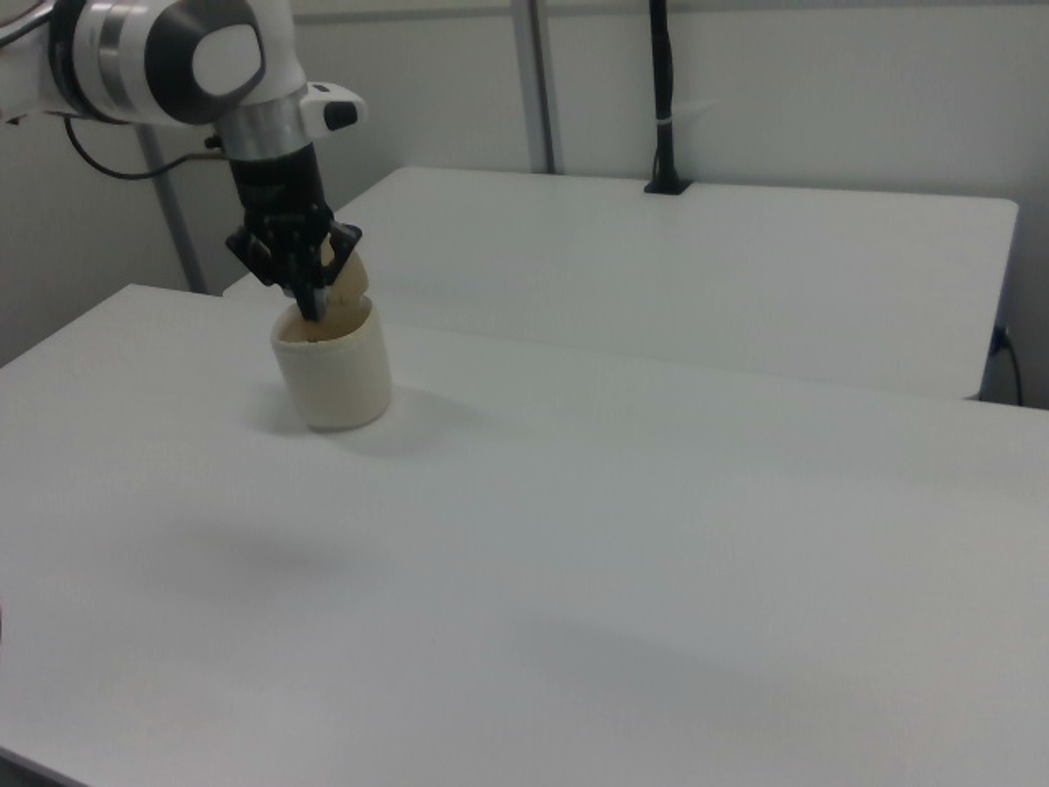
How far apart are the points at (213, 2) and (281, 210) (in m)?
0.19
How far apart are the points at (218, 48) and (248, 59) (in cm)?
3.1
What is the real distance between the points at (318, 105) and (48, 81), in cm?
21.1
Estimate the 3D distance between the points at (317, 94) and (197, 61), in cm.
15.1
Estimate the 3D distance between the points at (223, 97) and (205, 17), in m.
0.06
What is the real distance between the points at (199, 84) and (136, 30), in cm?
5.4
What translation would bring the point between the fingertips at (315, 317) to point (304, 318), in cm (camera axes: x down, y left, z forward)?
0.2, 0.9, -1.0
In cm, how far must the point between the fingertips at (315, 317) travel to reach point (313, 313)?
1.6
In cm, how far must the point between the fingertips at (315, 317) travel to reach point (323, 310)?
2.0
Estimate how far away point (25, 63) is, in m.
0.74
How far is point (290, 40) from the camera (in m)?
0.83
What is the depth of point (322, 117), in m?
0.86
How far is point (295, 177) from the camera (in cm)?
87.3
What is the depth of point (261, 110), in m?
0.82
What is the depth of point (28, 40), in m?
0.74
